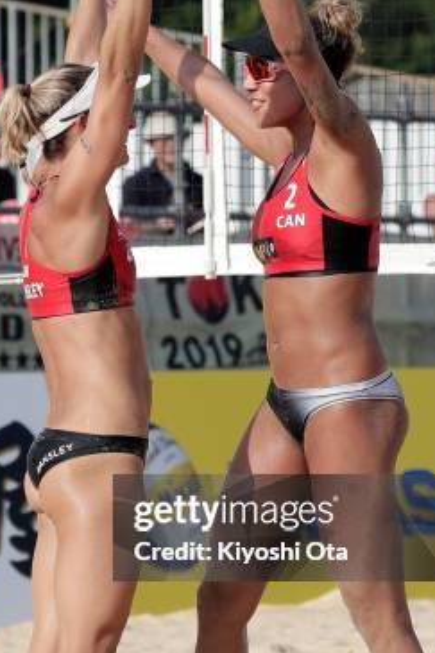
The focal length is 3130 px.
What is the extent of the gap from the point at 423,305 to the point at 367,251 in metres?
11.9

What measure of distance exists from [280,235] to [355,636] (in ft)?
21.1

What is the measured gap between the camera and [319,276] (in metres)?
8.15

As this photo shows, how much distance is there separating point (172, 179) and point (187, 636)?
4233mm

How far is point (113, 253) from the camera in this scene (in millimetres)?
7866

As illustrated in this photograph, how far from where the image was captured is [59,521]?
25.2 ft

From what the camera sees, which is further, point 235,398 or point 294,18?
point 235,398

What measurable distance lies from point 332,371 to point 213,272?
3.08 metres

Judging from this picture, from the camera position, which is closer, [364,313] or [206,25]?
[364,313]

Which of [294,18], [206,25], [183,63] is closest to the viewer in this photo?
[294,18]

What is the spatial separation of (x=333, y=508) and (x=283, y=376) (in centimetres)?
41

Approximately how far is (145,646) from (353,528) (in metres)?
6.19

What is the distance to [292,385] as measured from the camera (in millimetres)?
8199

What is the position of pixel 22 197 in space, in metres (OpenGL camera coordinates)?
(-1.23, 0.81, -19.67)

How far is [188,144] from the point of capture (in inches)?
803

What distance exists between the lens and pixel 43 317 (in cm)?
787

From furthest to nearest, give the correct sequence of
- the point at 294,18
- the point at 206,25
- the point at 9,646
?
the point at 9,646
the point at 206,25
the point at 294,18

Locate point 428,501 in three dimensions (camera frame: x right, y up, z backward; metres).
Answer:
(1.09, -0.90, -16.14)

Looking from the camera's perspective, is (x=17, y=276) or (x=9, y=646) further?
(x=9, y=646)

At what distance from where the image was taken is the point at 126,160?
7806mm

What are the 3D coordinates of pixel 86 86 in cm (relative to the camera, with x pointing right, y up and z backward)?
(-32, 60, -779)

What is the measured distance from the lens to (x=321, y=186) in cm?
809

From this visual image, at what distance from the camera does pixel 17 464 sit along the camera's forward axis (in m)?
15.3
